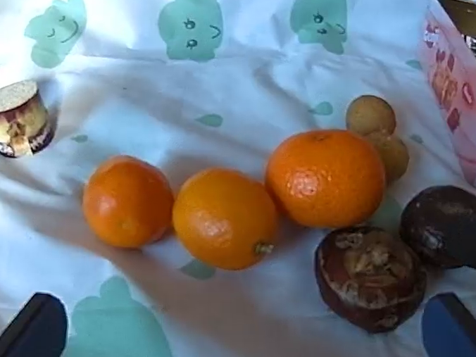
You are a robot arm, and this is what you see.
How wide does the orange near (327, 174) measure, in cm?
4.4 centimetres
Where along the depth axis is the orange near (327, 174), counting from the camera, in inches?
5.9 inches
